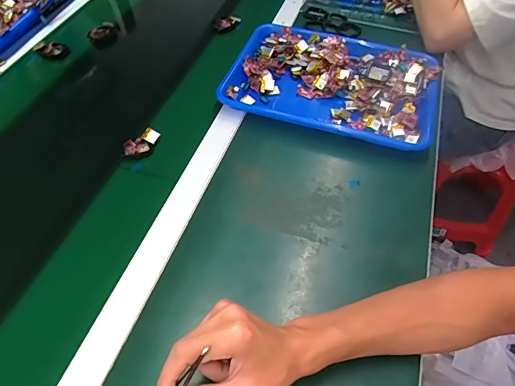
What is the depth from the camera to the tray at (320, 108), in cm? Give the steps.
Edges: (232, 64), (437, 114)
Actual size parallel to the image plane ≈ 35.6 cm
Size in pixels = √((437 - 232)² + (114 - 64)²) = 211 px
Focal length ≈ 420 px
Depth = focal length · actual size / size in pixels = 420 · 35.6 / 211 = 70.9 cm
